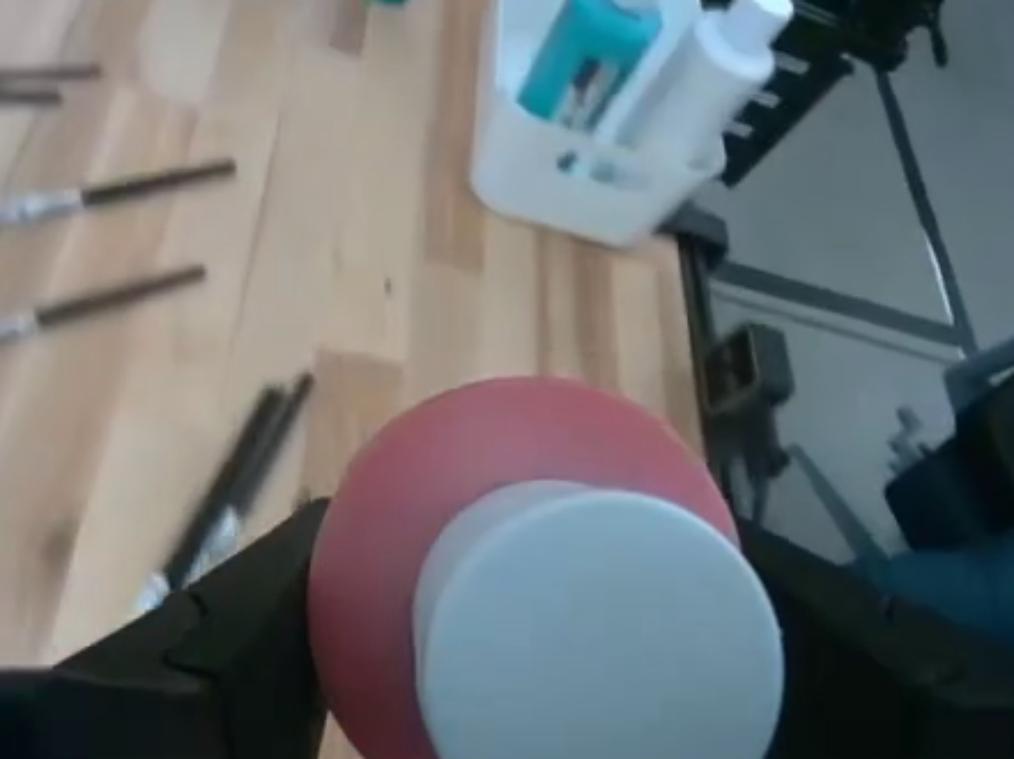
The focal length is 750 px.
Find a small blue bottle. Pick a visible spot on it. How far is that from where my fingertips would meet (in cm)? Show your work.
Where the fingertips would meet: pixel (531, 535), depth ~ 11.0 cm
Small blue bottle: pixel (608, 26), depth ~ 35.8 cm
Forward = object depth - fingertip depth = 35.8 - 11.0 = 24.8 cm
Right of the fingertips ~ 6.0 cm
Down from the fingertips ~ -20.2 cm
Straight-line distance = sqrt(forward**2 + right**2 + down**2) = sqrt(24.8**2 + 6.0**2 + (-20.2)**2) = 32.5 cm
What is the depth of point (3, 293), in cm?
34.7
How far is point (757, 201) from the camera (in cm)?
188.8
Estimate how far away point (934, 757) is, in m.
0.058
